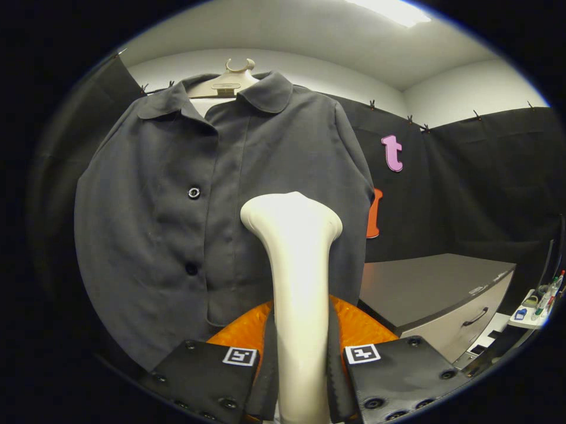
Looking through the camera, the garment steamer at (296, 264) is about 12.1 cm away.
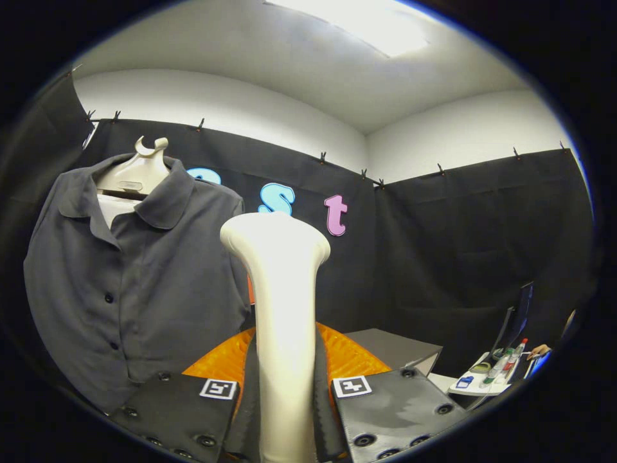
Looking through the camera, pixel (325, 167) is about 138.4 cm away.
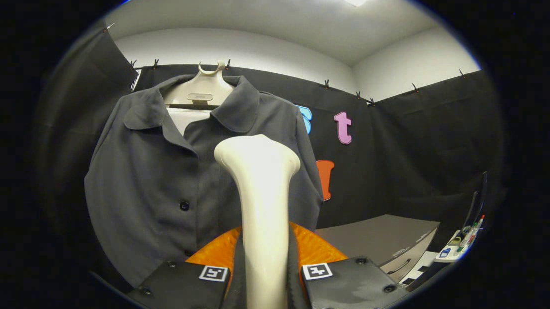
Looking through the camera, the dark grey buttoned shirt at (152, 186) is about 19.6 cm away.
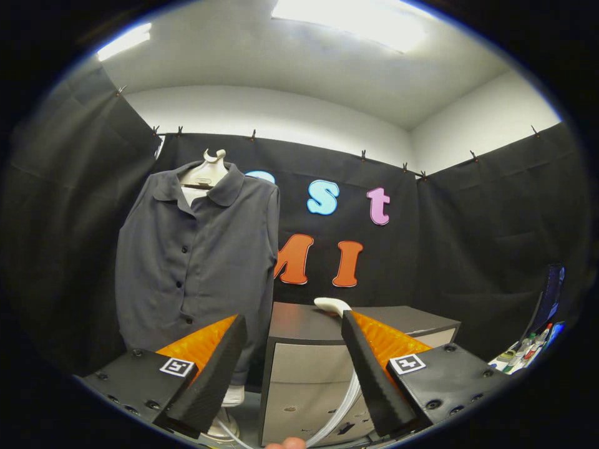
Looking through the camera, the grey cabinet at (315, 374) is about 32.9 cm away.
